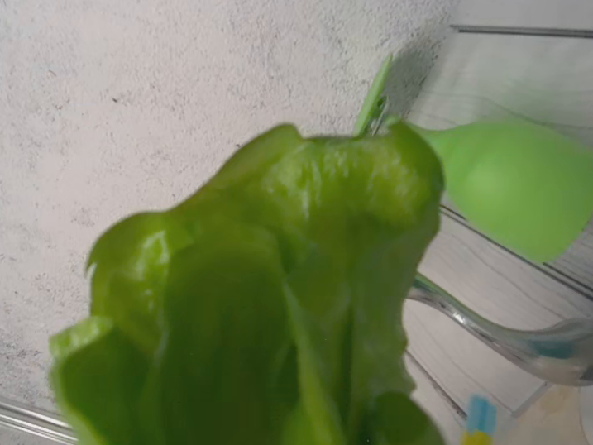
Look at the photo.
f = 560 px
Judging by depth only, is point (316, 62) nearer to the viewer than point (61, 318)?
a. No
b. Yes
=> b
Range to point (441, 115)?
a. 0.25 m
b. 0.47 m
=> b
For my depth test, please say which of point (449, 141) and point (56, 266) is the farther object.
a. point (56, 266)
b. point (449, 141)
=> a
